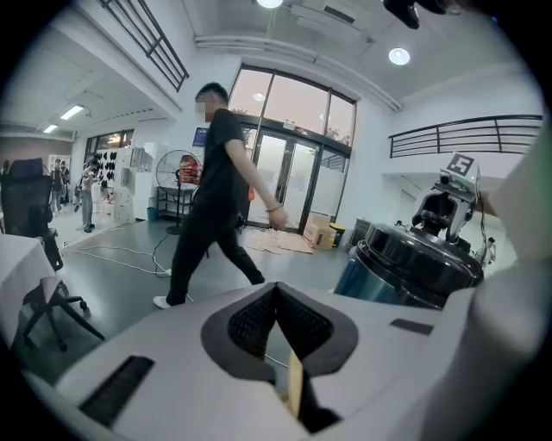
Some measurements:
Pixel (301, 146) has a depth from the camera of 302.6 cm.
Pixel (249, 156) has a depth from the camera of 292.5 cm.
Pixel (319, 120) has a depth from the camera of 291.9 cm.
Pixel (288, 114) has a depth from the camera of 279.6 cm.
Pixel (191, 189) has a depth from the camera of 253.5 cm.
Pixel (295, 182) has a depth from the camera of 322.9 cm.
